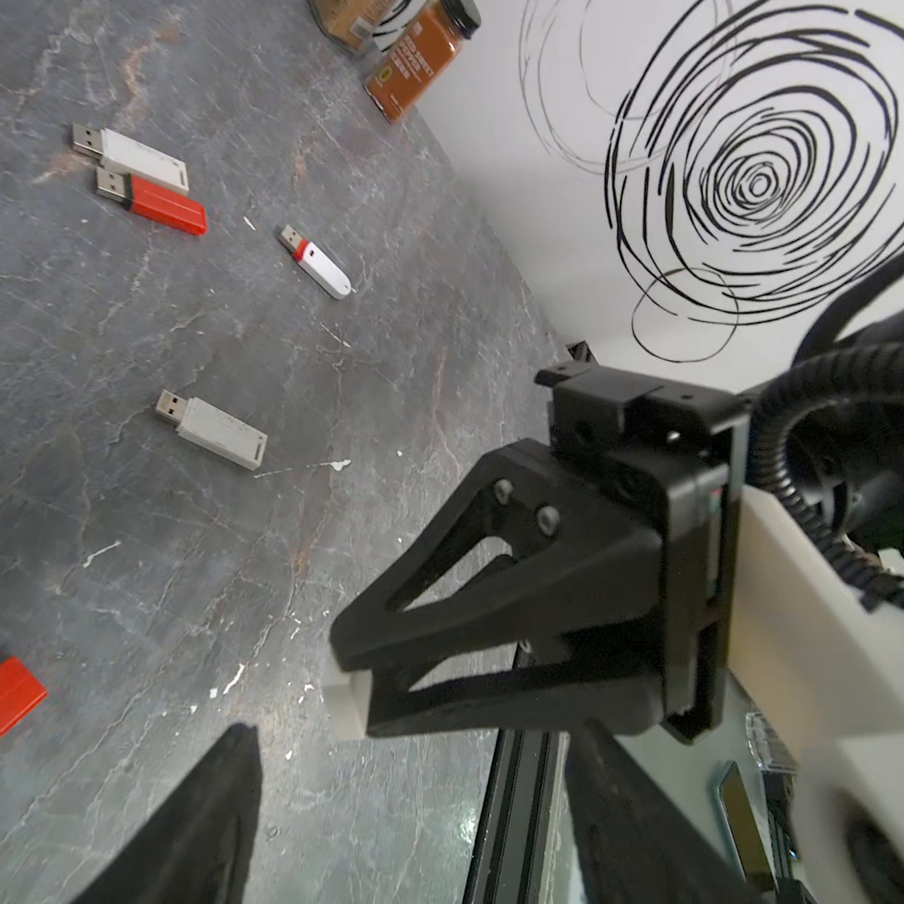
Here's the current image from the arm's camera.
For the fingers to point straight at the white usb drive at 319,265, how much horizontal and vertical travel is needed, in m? Left 0.061 meters, then up 0.042 meters.
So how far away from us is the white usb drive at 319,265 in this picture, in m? 0.336 meters.
